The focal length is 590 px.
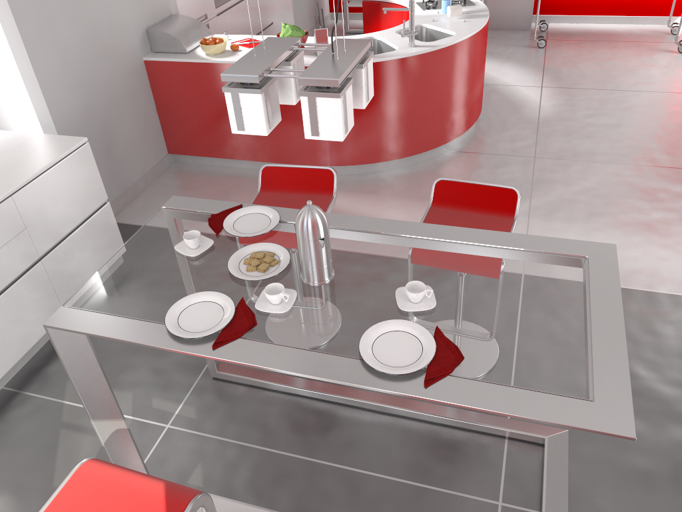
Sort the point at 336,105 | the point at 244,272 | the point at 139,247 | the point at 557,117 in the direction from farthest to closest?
the point at 557,117, the point at 139,247, the point at 244,272, the point at 336,105

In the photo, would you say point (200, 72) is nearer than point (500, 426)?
No

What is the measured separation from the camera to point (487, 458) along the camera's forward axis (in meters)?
2.49

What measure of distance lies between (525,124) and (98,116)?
11.2ft

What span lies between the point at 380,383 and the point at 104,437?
1210 millimetres

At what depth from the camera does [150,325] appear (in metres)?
1.81

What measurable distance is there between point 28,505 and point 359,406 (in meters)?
1.46

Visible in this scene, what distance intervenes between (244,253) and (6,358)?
1.67 m

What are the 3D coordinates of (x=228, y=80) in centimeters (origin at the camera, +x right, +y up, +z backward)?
(-27, 42, -143)

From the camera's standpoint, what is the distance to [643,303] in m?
3.19

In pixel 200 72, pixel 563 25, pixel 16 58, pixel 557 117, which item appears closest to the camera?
pixel 16 58

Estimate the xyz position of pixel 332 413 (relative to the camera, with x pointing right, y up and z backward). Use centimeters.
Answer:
(-4, -73, -273)

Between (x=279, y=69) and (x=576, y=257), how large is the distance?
114cm

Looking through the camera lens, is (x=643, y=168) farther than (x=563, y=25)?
No

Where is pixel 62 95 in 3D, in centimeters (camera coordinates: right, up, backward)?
(-174, 100, -370)

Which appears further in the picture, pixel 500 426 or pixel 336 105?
pixel 500 426

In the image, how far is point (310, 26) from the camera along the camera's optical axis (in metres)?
7.54

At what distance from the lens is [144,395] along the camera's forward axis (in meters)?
2.90

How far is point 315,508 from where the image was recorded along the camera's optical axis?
2.36 m

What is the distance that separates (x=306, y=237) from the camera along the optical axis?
180 cm

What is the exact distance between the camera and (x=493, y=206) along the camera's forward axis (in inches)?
104

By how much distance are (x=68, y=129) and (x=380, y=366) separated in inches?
121

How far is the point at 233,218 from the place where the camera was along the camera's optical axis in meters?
2.26
